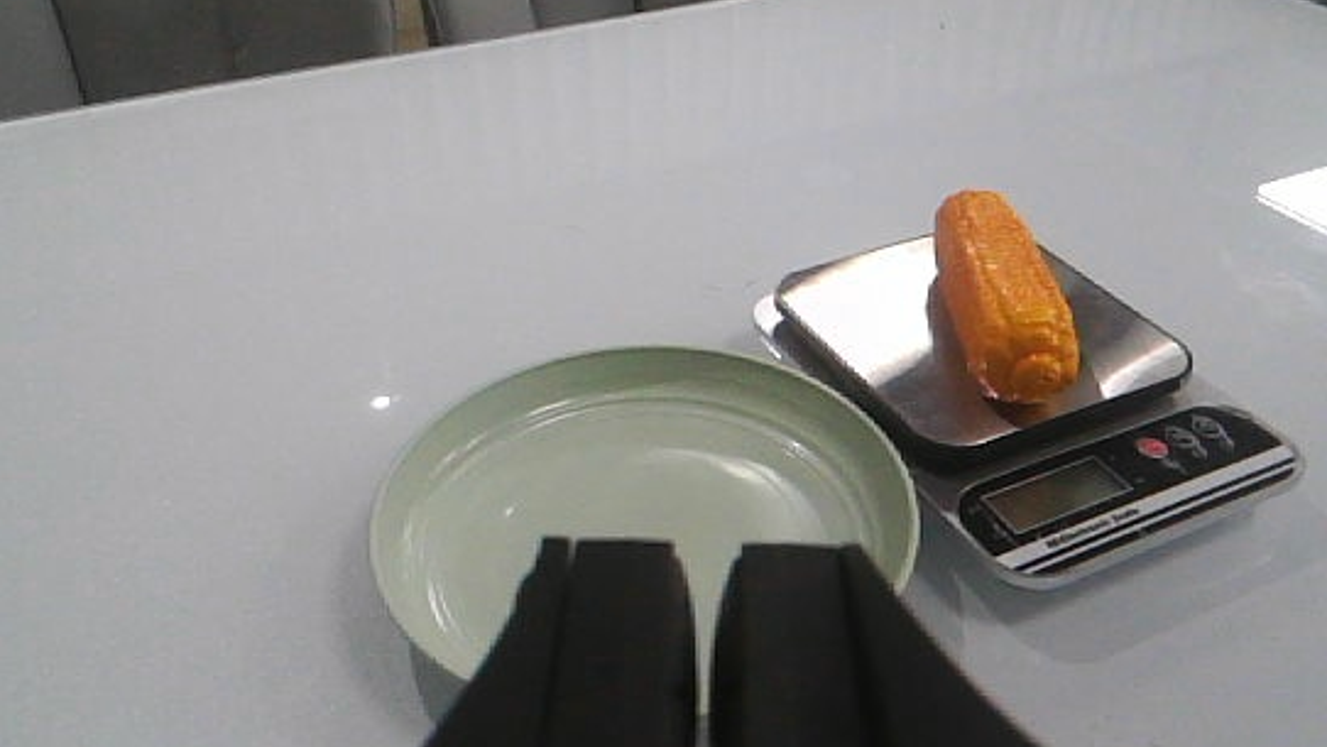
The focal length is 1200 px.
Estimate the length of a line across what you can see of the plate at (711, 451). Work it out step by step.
Physical size ≈ 19.5 cm
Opposite edges: (376, 503), (917, 530)
Apparent size = √((917 − 376)² + (530 − 503)²) = 542 px
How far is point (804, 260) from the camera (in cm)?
63.6
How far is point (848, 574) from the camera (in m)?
0.107
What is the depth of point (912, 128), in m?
0.771
